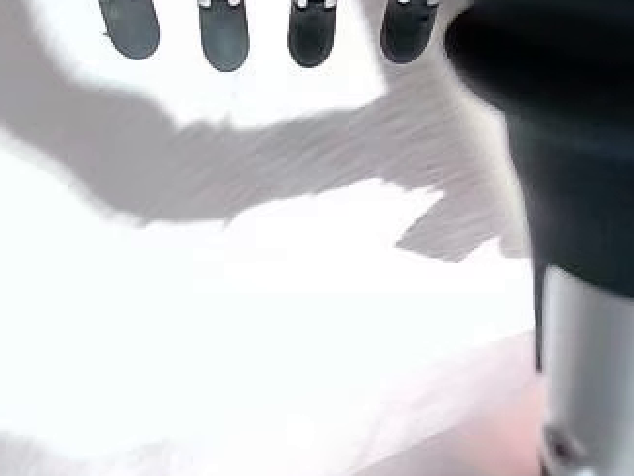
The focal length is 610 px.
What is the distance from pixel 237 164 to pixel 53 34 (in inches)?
4.92

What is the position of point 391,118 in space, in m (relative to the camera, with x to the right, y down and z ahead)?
(0.045, -0.075, 0.388)

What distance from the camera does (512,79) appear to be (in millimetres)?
72

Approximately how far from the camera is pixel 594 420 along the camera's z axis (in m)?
0.10

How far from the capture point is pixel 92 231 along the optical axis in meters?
0.33

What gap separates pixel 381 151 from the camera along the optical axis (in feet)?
1.31

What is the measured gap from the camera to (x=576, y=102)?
0.220 ft

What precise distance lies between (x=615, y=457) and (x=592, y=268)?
4.4 cm

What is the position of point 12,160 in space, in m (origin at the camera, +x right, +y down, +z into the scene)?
(-0.151, -0.038, 0.286)

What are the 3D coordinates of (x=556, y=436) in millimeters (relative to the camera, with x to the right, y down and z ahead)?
(40, 34, 112)

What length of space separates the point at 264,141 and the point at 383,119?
8.1 cm

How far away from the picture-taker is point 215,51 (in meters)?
0.18

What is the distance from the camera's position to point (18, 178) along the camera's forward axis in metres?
0.29

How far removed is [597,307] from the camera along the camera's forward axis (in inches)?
3.27

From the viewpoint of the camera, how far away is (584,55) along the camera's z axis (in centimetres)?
6.5
